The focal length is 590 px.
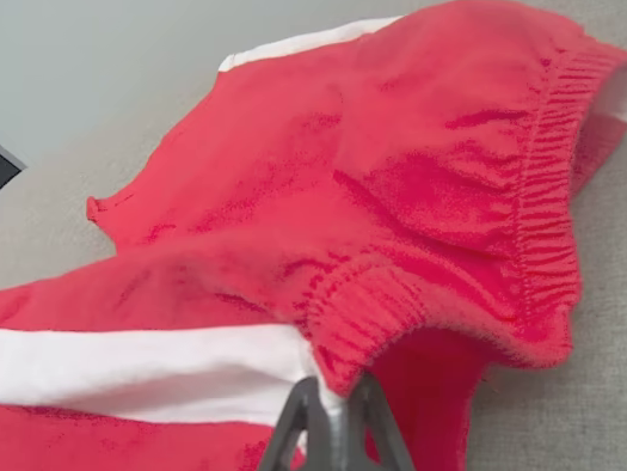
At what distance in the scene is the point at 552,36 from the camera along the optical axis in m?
0.197

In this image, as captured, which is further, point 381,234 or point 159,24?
point 159,24

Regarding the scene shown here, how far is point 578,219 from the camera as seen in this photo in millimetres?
184

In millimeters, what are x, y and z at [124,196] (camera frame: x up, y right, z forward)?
(24, -120, 386)

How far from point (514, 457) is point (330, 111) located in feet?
0.565

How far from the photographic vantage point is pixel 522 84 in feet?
0.618

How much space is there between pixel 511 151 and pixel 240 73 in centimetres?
25.8

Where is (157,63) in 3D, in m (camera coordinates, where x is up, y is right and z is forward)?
(0.234, -0.218, 0.874)

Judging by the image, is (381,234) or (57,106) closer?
(381,234)

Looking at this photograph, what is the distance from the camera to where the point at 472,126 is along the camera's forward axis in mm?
190

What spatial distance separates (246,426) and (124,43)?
823mm

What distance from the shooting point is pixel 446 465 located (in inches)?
5.49

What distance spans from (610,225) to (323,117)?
0.138 m

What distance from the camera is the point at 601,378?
14.7 centimetres

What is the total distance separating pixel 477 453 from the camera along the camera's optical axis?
0.154 metres

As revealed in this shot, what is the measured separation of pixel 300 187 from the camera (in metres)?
0.269

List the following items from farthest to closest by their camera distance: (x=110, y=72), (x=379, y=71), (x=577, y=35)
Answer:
(x=110, y=72) → (x=379, y=71) → (x=577, y=35)

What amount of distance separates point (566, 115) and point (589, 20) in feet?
0.315

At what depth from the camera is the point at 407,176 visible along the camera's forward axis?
0.656 feet

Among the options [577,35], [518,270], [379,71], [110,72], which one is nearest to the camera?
[518,270]

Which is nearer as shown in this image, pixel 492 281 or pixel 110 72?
pixel 492 281

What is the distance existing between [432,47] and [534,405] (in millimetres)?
140

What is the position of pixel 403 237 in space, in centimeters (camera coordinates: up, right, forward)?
(-0.1, 3.0, 20.0)
